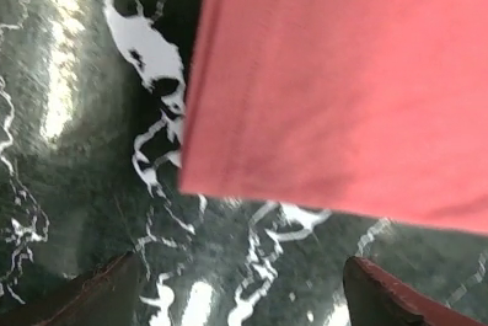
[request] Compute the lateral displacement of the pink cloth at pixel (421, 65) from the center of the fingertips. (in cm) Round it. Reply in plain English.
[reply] The sideways correction needed to align the end effector with the pink cloth at pixel (421, 65) is 6 centimetres right.
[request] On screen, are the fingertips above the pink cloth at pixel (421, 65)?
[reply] No.
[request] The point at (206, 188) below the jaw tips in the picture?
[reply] No.
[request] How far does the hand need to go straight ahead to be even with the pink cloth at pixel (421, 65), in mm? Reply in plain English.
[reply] Only counting the approach direction, the pink cloth at pixel (421, 65) is forward of the fingertip plane by 52 millimetres.
